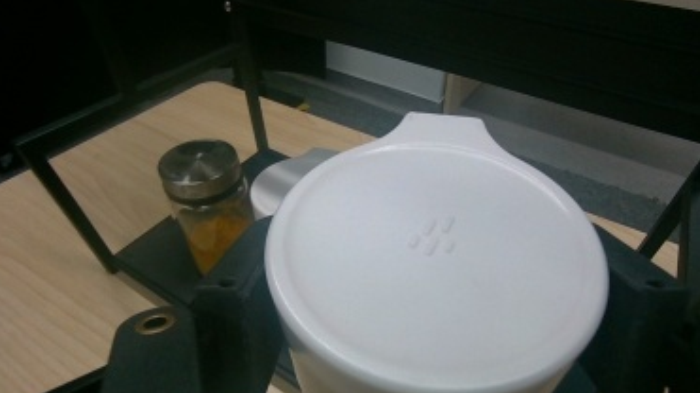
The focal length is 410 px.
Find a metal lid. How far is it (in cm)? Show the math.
Position in the image: (199, 167)
Opposite edges: (163, 181), (236, 156)
Apparent span = √((236 - 163)² + (181 - 156)²) = 77 px
True span ≈ 5.5 cm
Depth = focal length · true span / apparent span = 410 · 5.5 / 77 = 29.3 cm
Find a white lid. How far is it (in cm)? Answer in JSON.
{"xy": [436, 273], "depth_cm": 6.8}
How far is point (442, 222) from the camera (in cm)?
7.6
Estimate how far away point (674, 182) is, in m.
1.534
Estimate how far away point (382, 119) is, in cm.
178.7
